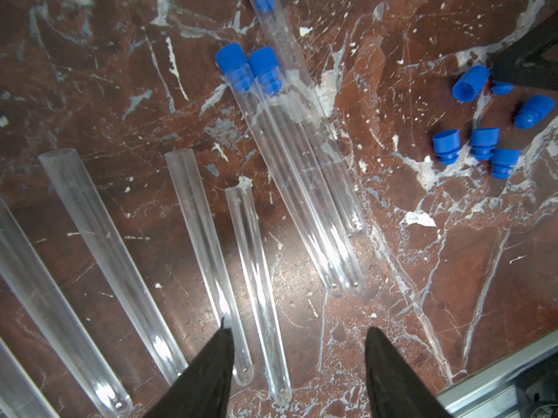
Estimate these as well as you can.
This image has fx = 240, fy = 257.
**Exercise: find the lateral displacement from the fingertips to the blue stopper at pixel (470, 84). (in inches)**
Estimate: 4.5 in to the right.

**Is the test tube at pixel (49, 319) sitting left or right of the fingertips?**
It's left for the test tube at pixel (49, 319).

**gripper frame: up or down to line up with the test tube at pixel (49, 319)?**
It's down in the gripper's frame.

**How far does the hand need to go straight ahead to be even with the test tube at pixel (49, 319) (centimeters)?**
3.4 cm along the approach axis.

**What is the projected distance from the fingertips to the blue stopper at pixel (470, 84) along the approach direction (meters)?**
Approx. 0.111 m.

